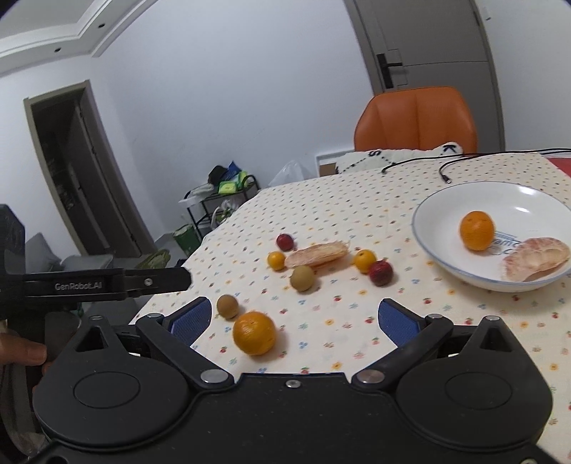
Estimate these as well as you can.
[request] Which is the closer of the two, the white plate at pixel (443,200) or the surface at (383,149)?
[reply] the white plate at pixel (443,200)
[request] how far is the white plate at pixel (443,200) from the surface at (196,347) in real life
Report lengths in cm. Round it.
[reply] approximately 34 cm
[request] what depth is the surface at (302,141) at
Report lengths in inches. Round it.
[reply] approximately 73 in
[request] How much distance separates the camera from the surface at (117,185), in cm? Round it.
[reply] approximately 230 cm
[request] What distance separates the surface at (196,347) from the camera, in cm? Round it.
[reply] approximately 26 cm
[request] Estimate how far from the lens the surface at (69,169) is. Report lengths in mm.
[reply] approximately 2416 mm
